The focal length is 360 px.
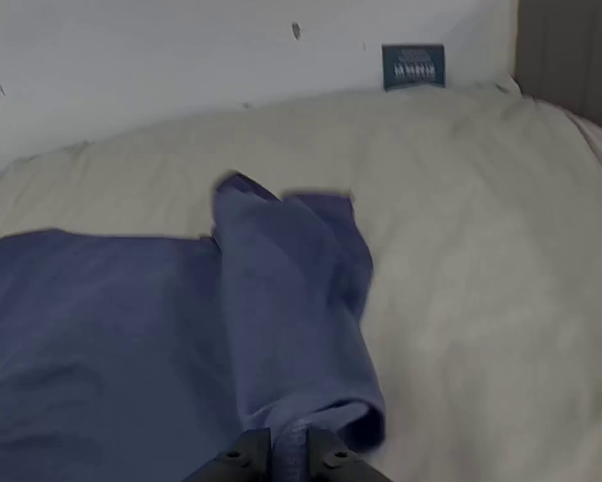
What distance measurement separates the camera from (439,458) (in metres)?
0.183

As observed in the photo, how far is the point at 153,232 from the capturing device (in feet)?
1.400

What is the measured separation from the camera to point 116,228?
44.9cm

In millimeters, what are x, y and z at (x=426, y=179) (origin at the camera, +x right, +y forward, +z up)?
(157, 436, 79)

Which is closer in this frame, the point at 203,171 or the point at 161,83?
the point at 203,171

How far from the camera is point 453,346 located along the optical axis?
245mm

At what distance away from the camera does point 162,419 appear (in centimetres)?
21.9

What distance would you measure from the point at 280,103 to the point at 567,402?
2.782 feet

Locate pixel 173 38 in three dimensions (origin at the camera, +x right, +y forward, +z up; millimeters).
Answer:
(-342, 859, 561)

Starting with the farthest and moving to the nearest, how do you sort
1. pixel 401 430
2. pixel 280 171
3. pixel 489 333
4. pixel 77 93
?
1. pixel 77 93
2. pixel 280 171
3. pixel 489 333
4. pixel 401 430

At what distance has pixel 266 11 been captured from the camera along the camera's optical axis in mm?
832

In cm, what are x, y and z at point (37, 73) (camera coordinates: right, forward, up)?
(-81.3, 86.4, 54.8)

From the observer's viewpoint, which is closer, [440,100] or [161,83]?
[440,100]

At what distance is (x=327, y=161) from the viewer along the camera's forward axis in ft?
1.701

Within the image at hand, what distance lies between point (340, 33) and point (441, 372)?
90.8 cm

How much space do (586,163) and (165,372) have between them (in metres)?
0.598

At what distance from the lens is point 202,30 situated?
33.49 inches

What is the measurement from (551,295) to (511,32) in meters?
0.881

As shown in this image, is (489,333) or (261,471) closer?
(261,471)

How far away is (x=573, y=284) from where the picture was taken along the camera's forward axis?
0.871 ft

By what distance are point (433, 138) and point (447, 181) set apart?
0.151 m

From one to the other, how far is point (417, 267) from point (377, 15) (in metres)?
0.821

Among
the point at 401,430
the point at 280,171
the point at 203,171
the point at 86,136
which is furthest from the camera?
the point at 86,136
